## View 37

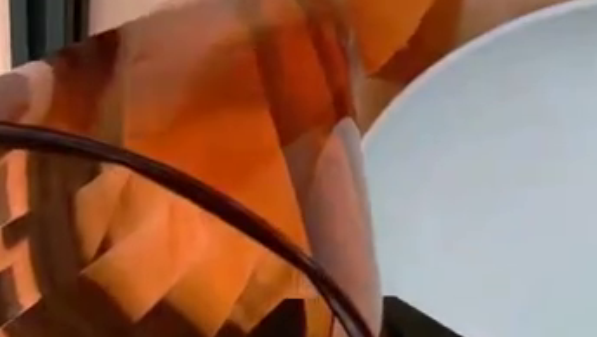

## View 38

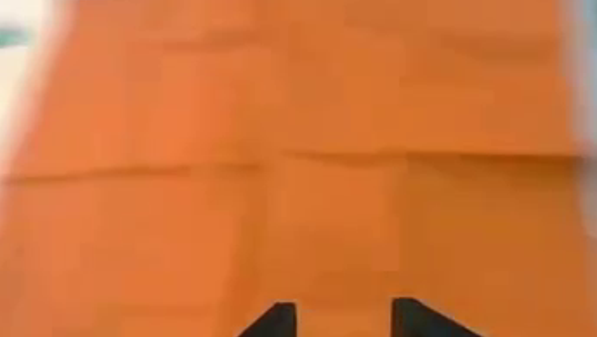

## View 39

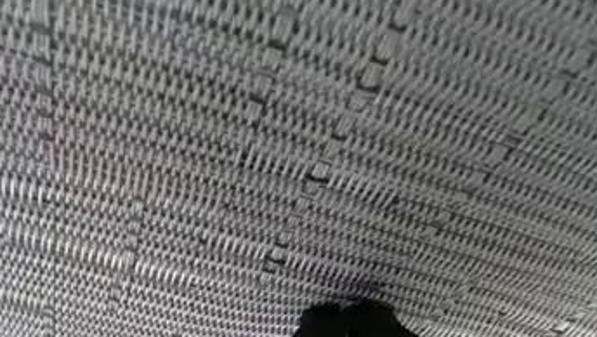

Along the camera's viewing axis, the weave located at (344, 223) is 3.6 inches out.
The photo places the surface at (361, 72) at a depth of 3.0 inches.
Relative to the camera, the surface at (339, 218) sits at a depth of 3.6 inches.
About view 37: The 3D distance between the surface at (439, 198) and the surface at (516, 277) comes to 2.1 inches.
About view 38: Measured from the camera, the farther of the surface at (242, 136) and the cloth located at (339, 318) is the surface at (242, 136).
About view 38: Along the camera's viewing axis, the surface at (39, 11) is 24.4 inches out.
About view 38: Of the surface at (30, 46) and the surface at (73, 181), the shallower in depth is the surface at (73, 181).
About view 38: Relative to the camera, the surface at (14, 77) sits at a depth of 22.4 inches.
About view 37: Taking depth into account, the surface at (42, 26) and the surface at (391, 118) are 5.0 inches apart.
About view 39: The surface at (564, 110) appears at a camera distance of 3.1 inches.
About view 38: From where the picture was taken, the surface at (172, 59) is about 20.1 inches away.
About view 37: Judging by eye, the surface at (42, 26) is 8.0 inches from the camera.
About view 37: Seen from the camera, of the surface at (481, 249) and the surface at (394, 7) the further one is the surface at (481, 249).
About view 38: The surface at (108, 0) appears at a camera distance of 23.1 inches.
